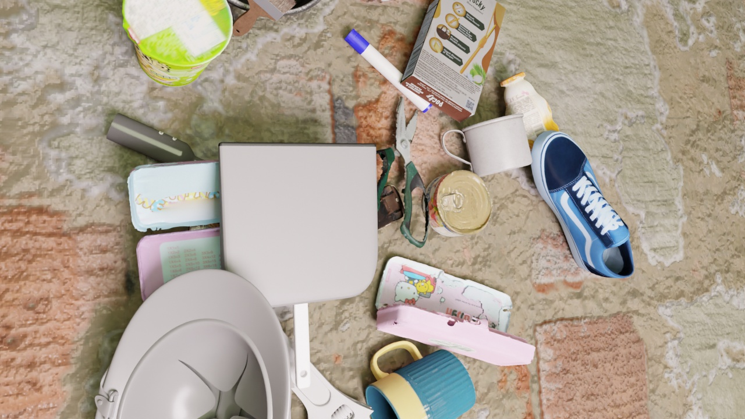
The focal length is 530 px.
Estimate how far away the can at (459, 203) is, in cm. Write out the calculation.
Endpoints: (459, 170), (459, 236)
Actual span ≈ 8.7 cm
Apparent span = 236 - 170 = 66 px
Distance = focal length × actual span / apparent span = 530 × 8.7 / 66 = 69.9 cm
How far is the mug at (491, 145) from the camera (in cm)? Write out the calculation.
Endpoints: (445, 152), (526, 133)
Actual span ≈ 11.2 cm
Apparent span = √((526 - 445)² + (152 - 133)²) = 83 px
Distance = focal length × actual span / apparent span = 530 × 11.2 / 83 = 71.5 cm
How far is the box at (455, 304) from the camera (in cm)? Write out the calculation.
Endpoints: (375, 300), (535, 347)
Actual span ≈ 21.0 cm
Apparent span = √((535 - 375)² + (347 - 300)²) = 167 px
Distance = focal length × actual span / apparent span = 530 × 21.0 / 167 = 66.6 cm
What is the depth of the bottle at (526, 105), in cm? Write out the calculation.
Endpoints: (514, 75), (557, 131)
Actual span ≈ 10.0 cm
Apparent span = √((557 - 514)² + (131 - 75)²) = 71 px
Distance = focal length × actual span / apparent span = 530 × 10.0 / 71 = 74.6 cm
